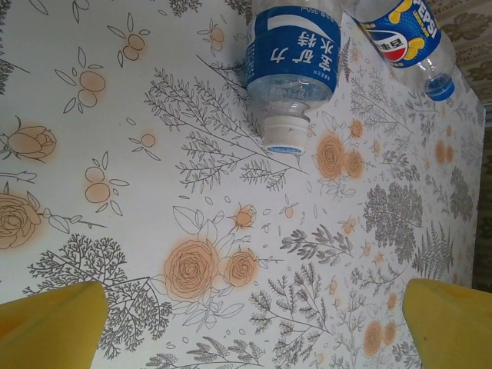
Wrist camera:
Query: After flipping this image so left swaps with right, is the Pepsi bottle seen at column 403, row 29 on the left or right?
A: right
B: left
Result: B
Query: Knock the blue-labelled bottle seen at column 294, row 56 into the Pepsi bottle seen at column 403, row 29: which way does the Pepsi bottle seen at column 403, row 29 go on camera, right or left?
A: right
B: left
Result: A
